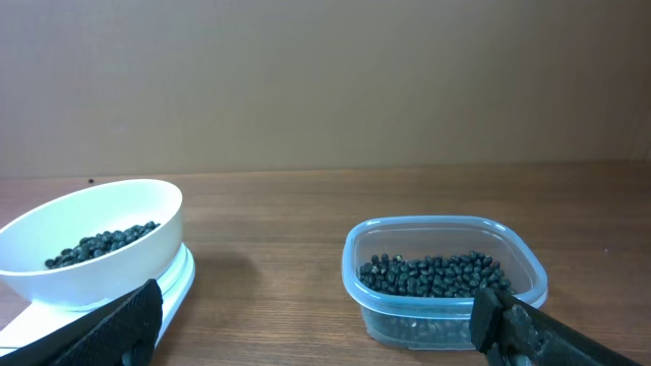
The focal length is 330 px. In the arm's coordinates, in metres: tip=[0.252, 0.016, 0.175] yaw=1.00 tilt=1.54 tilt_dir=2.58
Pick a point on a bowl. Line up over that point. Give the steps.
Bowl: at (114, 206)
Spot straight below the gripper: below the picture
Error right in the picture ≈ -0.262 m
Error up in the picture ≈ 0.269 m
Picture right, in the arm's axes = (cos(yaw), sin(yaw)) = (cos(1.00), sin(1.00)) = (0.540, 0.841)
Picture up, in the arm's axes = (-sin(yaw), cos(yaw)) = (-0.841, 0.540)
Move = error right · picture right + error up · picture up = -0.262 · (0.540, 0.841) + 0.269 · (-0.841, 0.540) = (-0.368, -0.075) m
New position = tip + move = (0.252, 0.016) + (-0.368, -0.075) = (-0.116, -0.059) m
Length of the move = √((-0.368)² + (-0.075)²) = 0.376 m
Lined up before moving (within 0.02 m)? 0.376 ≥ 0.02, so no
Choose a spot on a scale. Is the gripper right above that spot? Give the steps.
Scale: at (42, 319)
Spot straight below the gripper: below the picture
Error right in the picture ≈ -0.281 m
Error up in the picture ≈ 0.149 m
Picture right, in the arm's axes = (cos(yaw), sin(yaw)) = (cos(1.00), sin(1.00)) = (0.540, 0.841)
Picture up, in the arm's axes = (-sin(yaw), cos(yaw)) = (-0.841, 0.540)
Move = error right · picture right + error up · picture up = -0.281 · (0.540, 0.841) + 0.149 · (-0.841, 0.540) = (-0.277, -0.156) m
New position = tip + move = (0.252, 0.016) + (-0.277, -0.156) = (-0.025, -0.140) m
Length of the move = √((-0.277)² + (-0.156)²) = 0.318 m
Lined up (within 0.02 m)? 0.318 ≥ 0.02, so no
